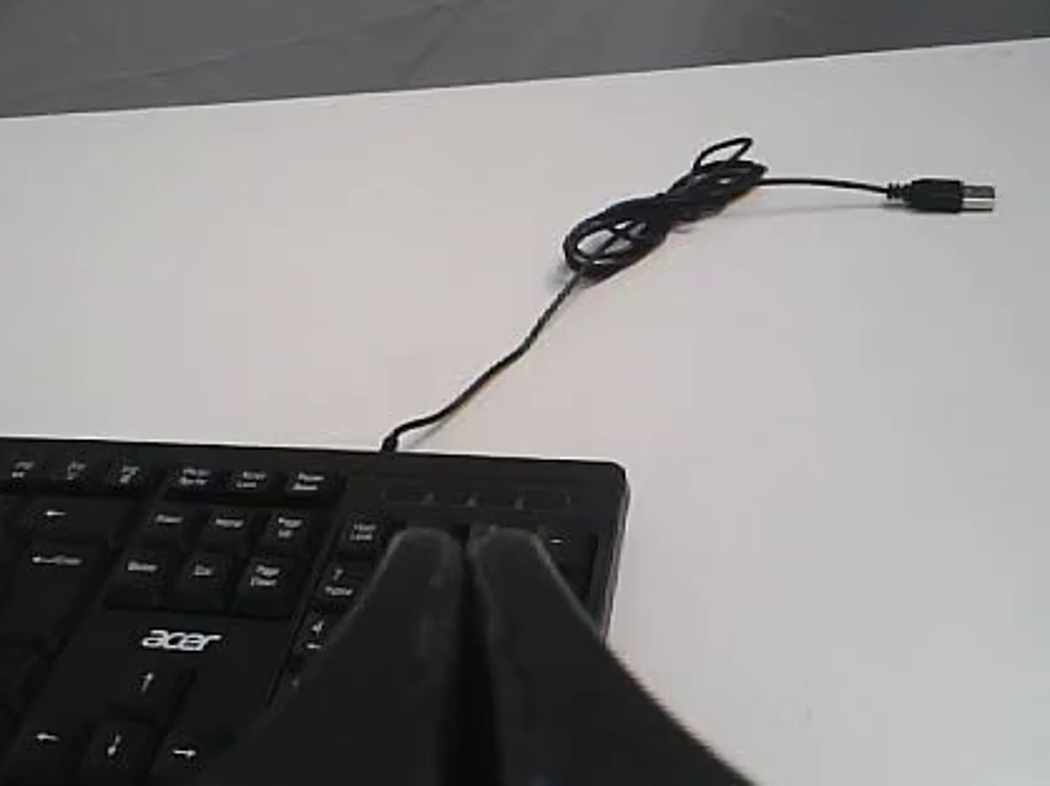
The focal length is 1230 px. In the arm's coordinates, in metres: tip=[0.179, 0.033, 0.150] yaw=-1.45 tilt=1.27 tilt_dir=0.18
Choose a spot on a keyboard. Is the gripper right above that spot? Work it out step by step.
Keyboard: at (26, 591)
Going straight down, the gripper lands: below the image
Offset right in the image ≈ -0.150 m
Offset up in the image ≈ 0.171 m
Image right, in the arm's axes = (cos(yaw), sin(yaw)) = (cos(-1.45), sin(-1.45)) = (0.121, -0.993)
Image up, in the arm's axes = (-sin(yaw), cos(yaw)) = (0.993, 0.121)
Move = offset right * image right + offset up * image up = -0.150 * (0.121, -0.993) + 0.171 * (0.993, 0.121) = (0.152, 0.170) m
Target = tip + move = (0.179, 0.033) + (0.152, 0.170) = (0.331, 0.203) m
Distance to move = sqrt(0.152^2 + 0.170^2) = 0.228 m
Lined up (within 0.02 m)? 0.228 >= 0.02, so no
